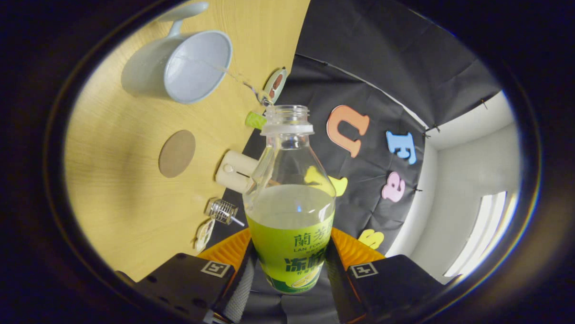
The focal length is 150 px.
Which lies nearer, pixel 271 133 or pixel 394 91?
pixel 271 133

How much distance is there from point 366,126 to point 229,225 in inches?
42.02

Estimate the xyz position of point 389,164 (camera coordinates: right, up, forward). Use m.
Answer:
(0.713, -0.013, 0.912)

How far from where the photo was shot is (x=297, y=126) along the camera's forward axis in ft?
0.30

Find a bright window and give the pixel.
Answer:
(485,229)

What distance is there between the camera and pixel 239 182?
0.52 m

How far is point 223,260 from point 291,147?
0.10 metres

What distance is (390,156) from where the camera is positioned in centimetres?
91.4

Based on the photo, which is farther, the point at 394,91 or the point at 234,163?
the point at 394,91

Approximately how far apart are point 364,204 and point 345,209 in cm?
14.4

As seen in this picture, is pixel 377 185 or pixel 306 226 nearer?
pixel 306 226

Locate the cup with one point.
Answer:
(184,67)

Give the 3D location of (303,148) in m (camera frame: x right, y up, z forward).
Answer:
(0.010, 0.010, 0.096)

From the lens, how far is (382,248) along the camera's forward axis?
89.7 cm

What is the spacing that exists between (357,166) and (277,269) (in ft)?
3.00

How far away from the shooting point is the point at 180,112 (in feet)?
0.75

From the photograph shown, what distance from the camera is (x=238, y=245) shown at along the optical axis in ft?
0.32

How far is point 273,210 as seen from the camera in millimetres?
83

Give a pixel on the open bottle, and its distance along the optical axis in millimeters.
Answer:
(290,200), 84 millimeters

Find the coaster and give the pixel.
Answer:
(177, 154)

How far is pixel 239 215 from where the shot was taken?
753mm
